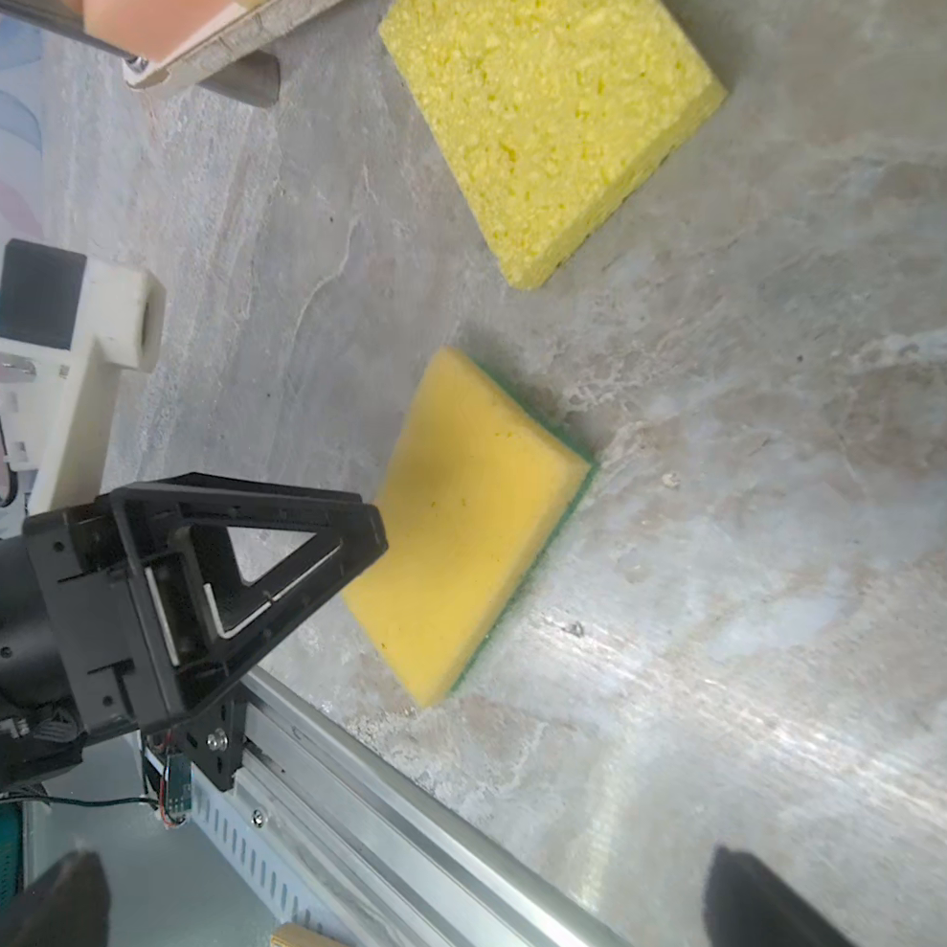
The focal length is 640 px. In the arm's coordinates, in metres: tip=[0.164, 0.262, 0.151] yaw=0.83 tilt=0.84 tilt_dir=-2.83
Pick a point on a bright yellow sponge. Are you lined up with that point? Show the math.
Bright yellow sponge: pixel (560, 79)
Going straight down, the gripper lands at: (742, 671)
Gap right in the picture ≈ -0.055 m
Gap up in the picture ≈ 0.172 m
Picture right, in the arm's axes = (cos(yaw), sin(yaw)) = (cos(0.83), sin(0.83)) = (0.675, 0.738)
Picture up, in the arm's axes = (-sin(yaw), cos(yaw)) = (-0.738, 0.675)
Move = gap right × picture right + gap up × picture up = -0.055 × (0.675, 0.738) + 0.172 × (-0.738, 0.675) = (-0.164, 0.076) m
Goal = tip + move = (0.164, 0.262) + (-0.164, 0.076) = (0.000, 0.338) m
Length of the move = √((-0.164)² + 0.076²) = 0.181 m
Lined up (within 0.02 m)? 0.181 ≥ 0.02, so no
